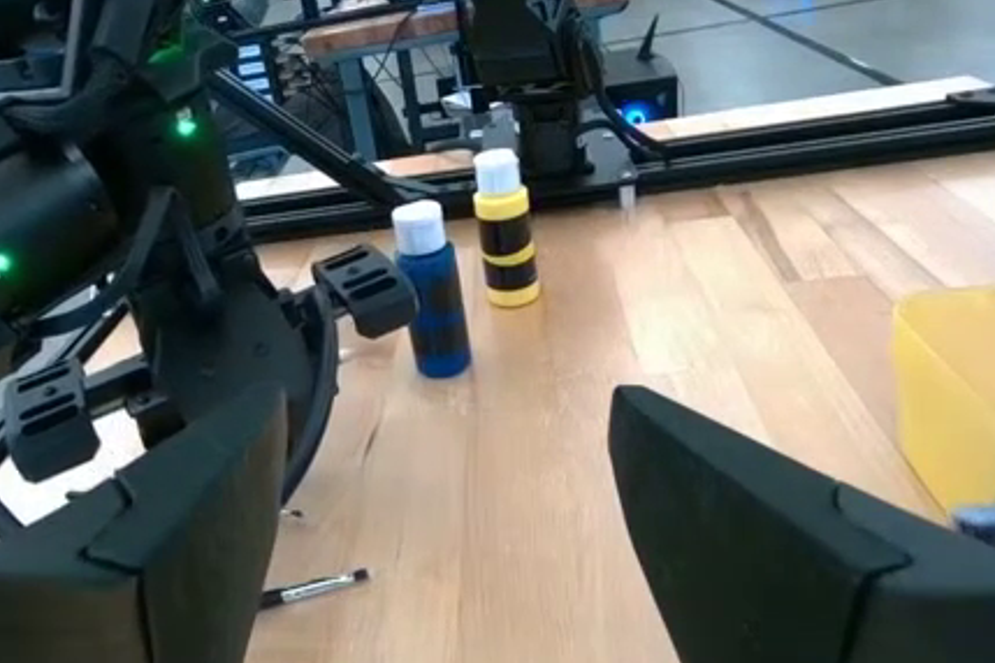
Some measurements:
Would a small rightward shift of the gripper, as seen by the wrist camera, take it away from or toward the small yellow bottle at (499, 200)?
toward
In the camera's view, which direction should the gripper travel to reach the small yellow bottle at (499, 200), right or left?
right
